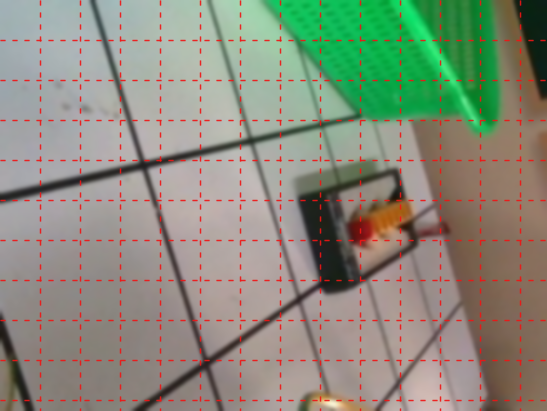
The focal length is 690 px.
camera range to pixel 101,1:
327 millimeters.
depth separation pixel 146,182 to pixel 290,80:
147 millimeters.
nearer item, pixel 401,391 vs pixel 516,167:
Pixel 401,391.
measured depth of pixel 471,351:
666 millimeters.
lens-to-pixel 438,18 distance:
602 millimeters.
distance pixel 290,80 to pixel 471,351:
351 millimeters.
